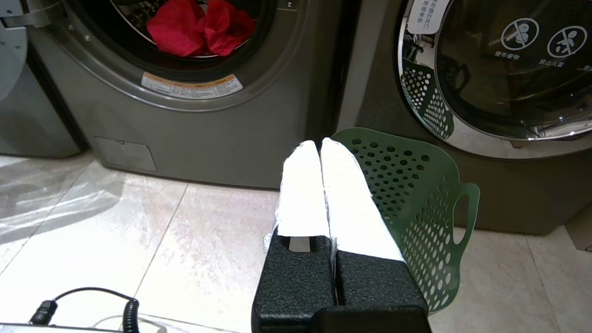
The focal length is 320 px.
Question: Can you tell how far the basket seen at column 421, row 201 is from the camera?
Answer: It's about 0.796 meters away.

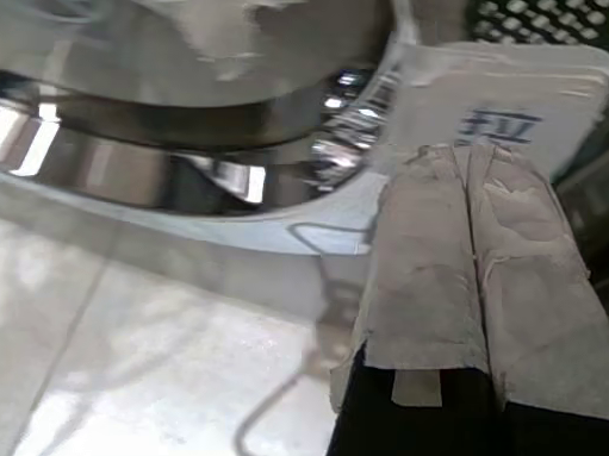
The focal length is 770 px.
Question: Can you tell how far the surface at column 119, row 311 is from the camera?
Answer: It's about 0.808 meters away.

